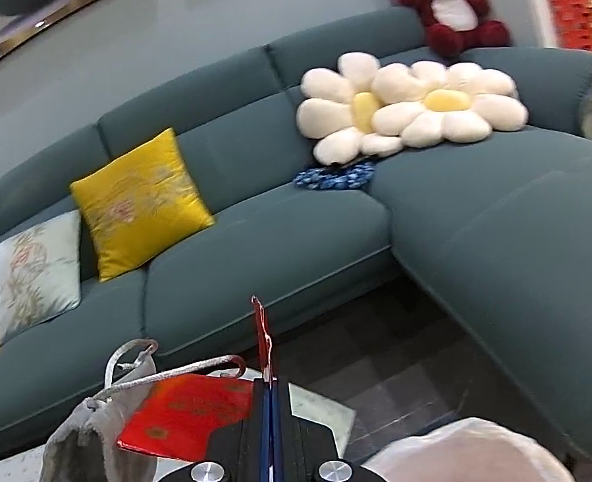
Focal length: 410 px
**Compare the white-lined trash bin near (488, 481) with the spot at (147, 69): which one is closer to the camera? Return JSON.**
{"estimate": "white-lined trash bin near (488, 481)"}

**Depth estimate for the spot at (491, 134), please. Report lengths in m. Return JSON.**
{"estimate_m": 1.16}

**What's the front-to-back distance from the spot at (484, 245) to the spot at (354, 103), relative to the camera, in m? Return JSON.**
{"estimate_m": 0.70}

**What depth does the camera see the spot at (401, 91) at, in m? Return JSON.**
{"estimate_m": 1.37}

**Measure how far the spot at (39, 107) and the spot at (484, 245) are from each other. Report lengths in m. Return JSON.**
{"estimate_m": 1.65}

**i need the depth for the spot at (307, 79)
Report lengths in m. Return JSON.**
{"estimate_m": 1.46}

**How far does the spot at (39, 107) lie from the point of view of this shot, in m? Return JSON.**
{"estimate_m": 1.39}

